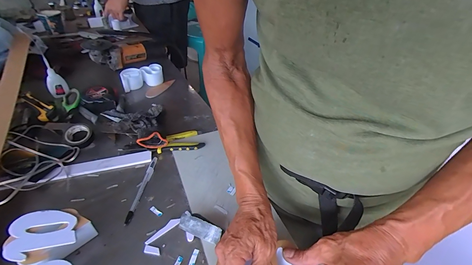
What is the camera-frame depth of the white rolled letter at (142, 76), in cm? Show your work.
Opposite edges: (121, 82), (162, 72)
Physical span across the view ≈ 13.3 cm
Apparent span = √((162 - 121)² + (82 - 72)²) = 42 px
Focal length ≈ 240 px
Distance from the camera = focal length · physical span / apparent span = 240 · 13.3 / 42 = 76.0 cm
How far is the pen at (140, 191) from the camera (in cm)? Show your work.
Opposite edges: (156, 157), (124, 225)
Physical span across the view ≈ 14.2 cm
Apparent span = √((156 - 124)² + (225 - 157)²) = 75 px
Distance from the camera = focal length · physical span / apparent span = 240 · 14.2 / 75 = 45.4 cm
